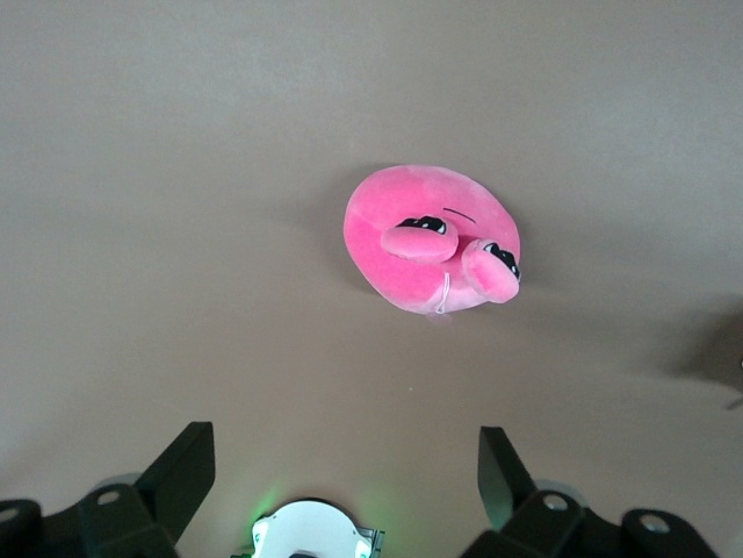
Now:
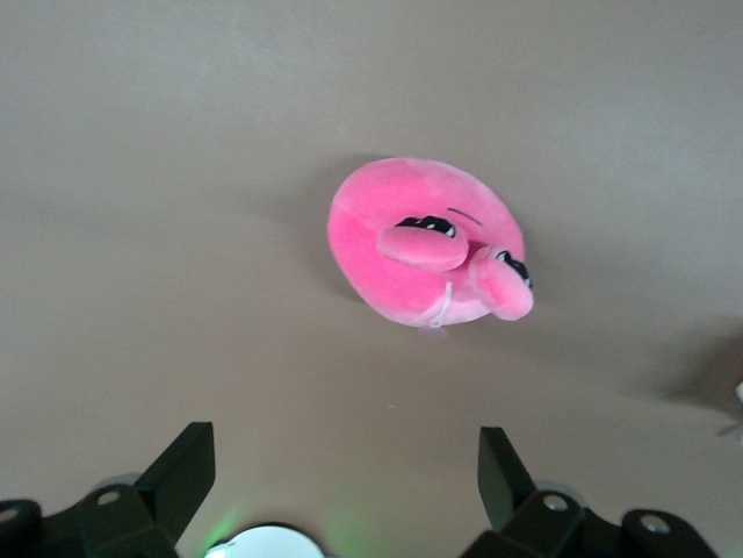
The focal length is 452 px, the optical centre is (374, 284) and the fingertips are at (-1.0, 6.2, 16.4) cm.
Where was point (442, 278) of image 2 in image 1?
[440, 269]
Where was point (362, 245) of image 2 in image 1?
[372, 244]
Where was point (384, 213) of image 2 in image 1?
[389, 215]
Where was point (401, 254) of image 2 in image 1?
[399, 250]
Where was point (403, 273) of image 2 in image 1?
[407, 267]
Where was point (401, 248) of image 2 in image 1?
[398, 245]
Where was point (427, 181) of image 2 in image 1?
[426, 186]
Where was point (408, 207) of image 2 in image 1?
[408, 209]
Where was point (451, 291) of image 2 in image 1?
[449, 280]
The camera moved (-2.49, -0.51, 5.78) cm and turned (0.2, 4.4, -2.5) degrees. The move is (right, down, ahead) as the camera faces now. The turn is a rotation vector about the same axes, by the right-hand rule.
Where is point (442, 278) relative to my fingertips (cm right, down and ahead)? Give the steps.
Same point in image 1: (440, 269)
Lens distortion: small
With the camera's turn undone = (440, 269) rotated by (-0.2, -4.4, 2.5) degrees = (405, 273)
Disparity in x = 405 - 442 = -37 px
Pixels from centre = 405 - 374 = 31 px
Depth = (focal length × move right - pixels from centre × move ahead) / disparity = (452 × (-2.49) - 31 × 5.78) / (-37) = (-1125.48 - 179.18) / (-37) = -1304.66 / (-37) = 35.3 cm
Right of the camera = (x - centre x) × depth / focal length = (442 - 374) × 35.3 / 452 = 5.3 cm
Down from the camera = (y - centre y) × depth / focal length = (278 - 284) × 35.3 / 452 = -0.5 cm
From the fingertips = (right, down, depth) - fingertips = (5.3, -0.5, 35.3) - (-1.0, 6.2, 16.4) = (6.3, -6.7, 18.9) cm
Between the fingers? no
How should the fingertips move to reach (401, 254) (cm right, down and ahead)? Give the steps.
Same point in image 1: (399, 250)
Lens distortion: small
With the camera's turn undone = (399, 250) rotated by (-0.2, -4.4, 2.5) degrees = (366, 252)
Disparity in x = 366 - 401 = -35 px
Pixels from centre = 366 - 374 = -8 px
Depth = (focal length × move right - pixels from centre × move ahead) / disparity = (452 × (-2.49) - (-8) × 5.78) / (-35) = (-1125.48 - (-46.24)) / (-35) = -1079.24 / (-35) = 30.8 cm
Right of the camera = (x - centre x) × depth / focal length = (401 - 374) × 30.8 / 452 = 1.8 cm
Down from the camera = (y - centre y) × depth / focal length = (254 - 284) × 30.8 / 452 = -2.0 cm
From the fingertips = (right, down, depth) - fingertips = (1.8, -2.0, 30.8) - (-1.0, 6.2, 16.4) = (2.8, -8.2, 14.4) cm
Between the fingers? no
